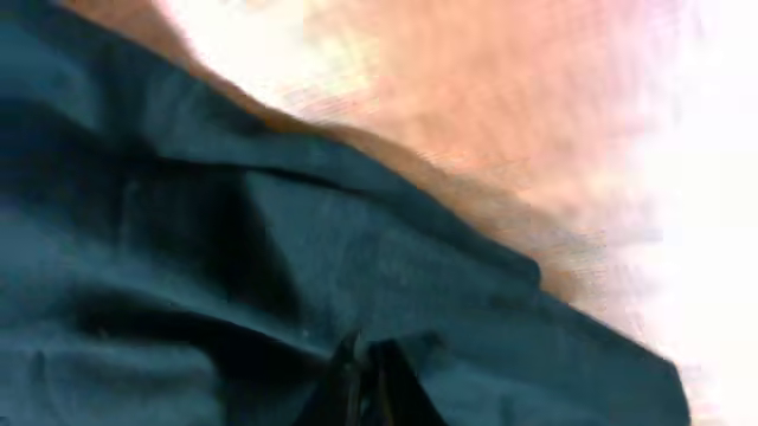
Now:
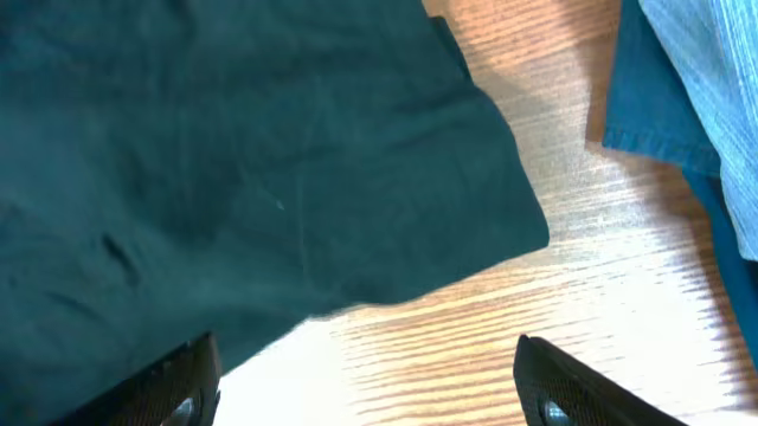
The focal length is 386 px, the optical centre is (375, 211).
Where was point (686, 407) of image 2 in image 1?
out of view
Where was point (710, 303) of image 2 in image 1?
out of view
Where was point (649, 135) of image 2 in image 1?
out of view
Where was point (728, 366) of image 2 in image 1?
out of view
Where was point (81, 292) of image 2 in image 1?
out of view
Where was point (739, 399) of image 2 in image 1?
out of view
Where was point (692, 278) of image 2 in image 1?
out of view
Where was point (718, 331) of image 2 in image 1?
out of view
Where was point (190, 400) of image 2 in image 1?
on the gripper
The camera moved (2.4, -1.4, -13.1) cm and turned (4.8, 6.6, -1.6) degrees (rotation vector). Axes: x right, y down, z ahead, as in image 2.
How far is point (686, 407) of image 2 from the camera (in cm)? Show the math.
Match in image 1: out of view, so can't triangulate
Depth by eye ≈ 22.5 cm
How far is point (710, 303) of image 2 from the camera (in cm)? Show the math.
Match in image 1: out of view, so can't triangulate
Depth by eye ≈ 21.3 cm
